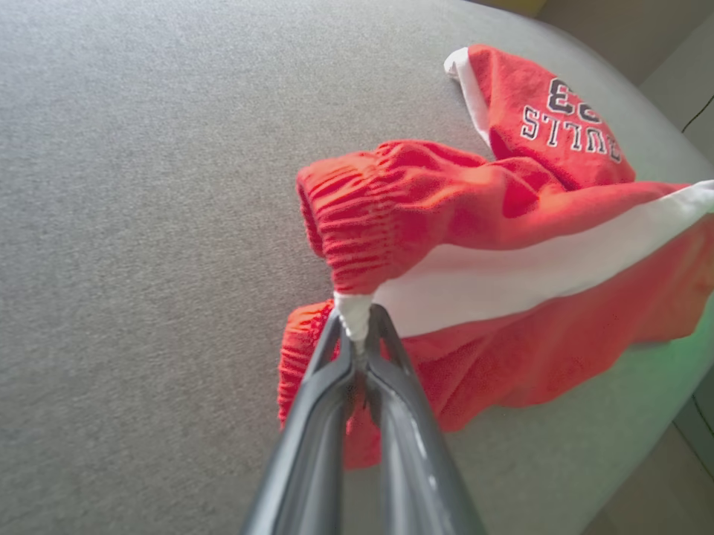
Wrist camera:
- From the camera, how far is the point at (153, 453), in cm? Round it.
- about 11 centimetres
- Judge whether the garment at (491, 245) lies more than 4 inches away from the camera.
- yes
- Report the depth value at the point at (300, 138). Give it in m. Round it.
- about 0.19 metres
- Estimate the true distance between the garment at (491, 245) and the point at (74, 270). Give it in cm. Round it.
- about 15 centimetres
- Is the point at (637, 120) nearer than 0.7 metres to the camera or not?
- yes
